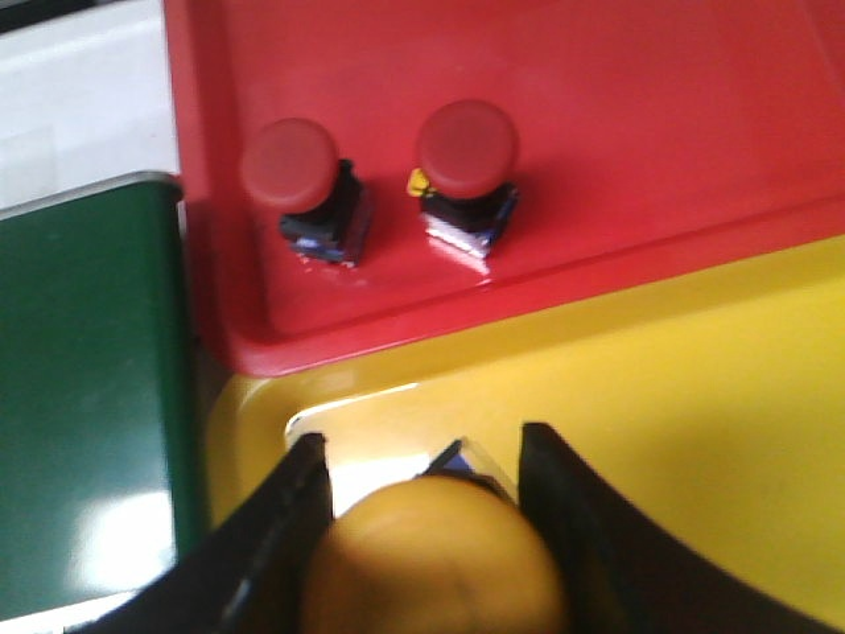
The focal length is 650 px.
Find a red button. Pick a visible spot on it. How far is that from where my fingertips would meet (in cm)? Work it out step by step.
Where the fingertips would meet: at (434, 480), depth: about 11.7 cm
Red button: at (468, 141), depth: about 24.7 cm
Ahead = object depth - fingertip depth = 24.7 - 11.7 = 13.0 cm
Right of the fingertips: about 1.6 cm
Down from the fingertips: about -9.2 cm
Distance = sqrt(ahead^2 + right^2 + down^2) = sqrt(13.0^2 + 1.6^2 + (-9.2)^2) = 16.0 cm
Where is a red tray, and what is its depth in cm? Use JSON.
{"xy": [681, 124], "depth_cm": 31.5}
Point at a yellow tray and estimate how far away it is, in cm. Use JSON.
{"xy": [696, 386], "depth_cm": 28.5}
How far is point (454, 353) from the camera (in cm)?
28.3
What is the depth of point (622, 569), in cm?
7.0
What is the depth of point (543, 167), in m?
0.317
